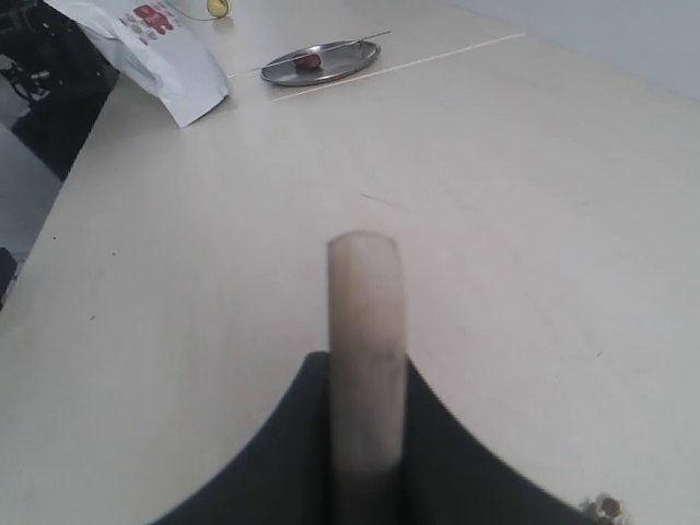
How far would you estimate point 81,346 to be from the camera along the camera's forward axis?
417 mm

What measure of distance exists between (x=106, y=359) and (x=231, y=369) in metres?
0.103

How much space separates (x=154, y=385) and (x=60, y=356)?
3.85 inches

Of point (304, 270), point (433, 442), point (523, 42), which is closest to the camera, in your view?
point (433, 442)

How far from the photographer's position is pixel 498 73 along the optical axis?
72.6 centimetres

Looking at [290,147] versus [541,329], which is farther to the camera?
[290,147]

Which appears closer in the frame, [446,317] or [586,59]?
[446,317]

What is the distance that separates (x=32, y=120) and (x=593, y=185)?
1.174 metres

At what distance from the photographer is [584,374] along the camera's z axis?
314mm

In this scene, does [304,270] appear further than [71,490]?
Yes

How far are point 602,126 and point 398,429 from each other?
55.5 cm

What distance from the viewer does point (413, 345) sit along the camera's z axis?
1.166ft

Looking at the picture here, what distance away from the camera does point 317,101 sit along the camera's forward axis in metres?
0.771

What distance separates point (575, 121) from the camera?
57.2cm

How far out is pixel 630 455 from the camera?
0.271 meters

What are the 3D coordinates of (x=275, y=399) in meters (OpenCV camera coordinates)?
(-0.046, 0.099, 0.338)

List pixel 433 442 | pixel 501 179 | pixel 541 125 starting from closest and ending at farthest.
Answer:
1. pixel 433 442
2. pixel 501 179
3. pixel 541 125

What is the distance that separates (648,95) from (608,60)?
0.352 feet

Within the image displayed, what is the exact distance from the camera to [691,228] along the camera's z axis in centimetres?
40.2

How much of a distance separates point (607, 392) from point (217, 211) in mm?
394

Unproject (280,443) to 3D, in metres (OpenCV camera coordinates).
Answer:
(-0.010, 0.030, 0.081)

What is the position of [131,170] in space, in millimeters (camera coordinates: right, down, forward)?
(-273, -91, 686)

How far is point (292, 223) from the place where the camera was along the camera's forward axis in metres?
0.508
